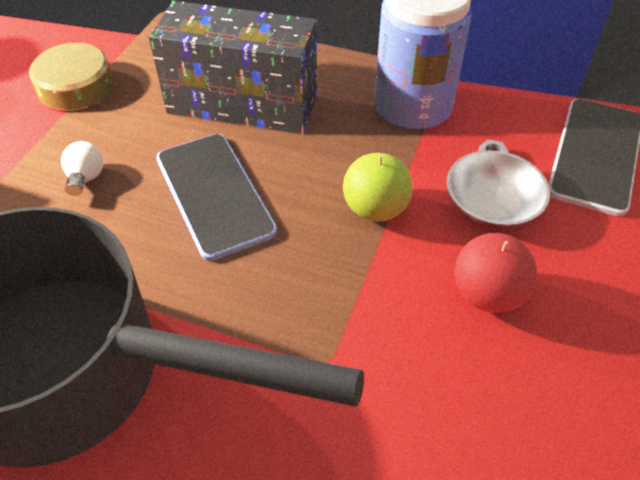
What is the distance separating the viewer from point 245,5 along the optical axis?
2.200 meters

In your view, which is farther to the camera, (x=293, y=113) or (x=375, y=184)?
(x=293, y=113)

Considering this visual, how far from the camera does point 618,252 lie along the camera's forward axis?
59.1cm

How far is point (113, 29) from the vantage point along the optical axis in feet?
6.925

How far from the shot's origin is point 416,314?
1.802 ft

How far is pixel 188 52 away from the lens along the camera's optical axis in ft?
2.098

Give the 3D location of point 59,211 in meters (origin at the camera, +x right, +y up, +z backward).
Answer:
(-0.199, 0.022, -0.495)

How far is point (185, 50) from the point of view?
0.638 metres

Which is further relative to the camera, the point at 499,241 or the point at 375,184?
the point at 375,184

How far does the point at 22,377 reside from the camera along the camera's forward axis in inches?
19.98

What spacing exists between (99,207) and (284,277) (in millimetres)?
200

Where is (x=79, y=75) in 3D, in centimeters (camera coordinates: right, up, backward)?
(-25.9, 17.7, -69.8)

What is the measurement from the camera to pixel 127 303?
1.452ft

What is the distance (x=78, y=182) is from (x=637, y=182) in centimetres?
54.7

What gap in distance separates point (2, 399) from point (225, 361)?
8.42 inches

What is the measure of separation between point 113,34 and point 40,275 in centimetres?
38.3

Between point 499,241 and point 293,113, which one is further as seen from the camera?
point 293,113

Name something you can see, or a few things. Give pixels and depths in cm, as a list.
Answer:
- bowl (498, 188): 63.6 cm
